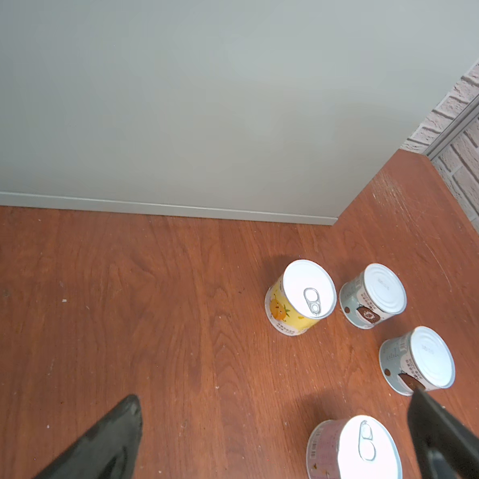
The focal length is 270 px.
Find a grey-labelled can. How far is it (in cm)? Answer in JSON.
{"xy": [373, 298], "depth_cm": 37.3}
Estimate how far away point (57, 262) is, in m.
0.296
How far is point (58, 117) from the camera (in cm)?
24.2
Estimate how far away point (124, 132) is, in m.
0.267
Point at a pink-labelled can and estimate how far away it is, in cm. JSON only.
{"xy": [352, 447], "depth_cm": 26.4}
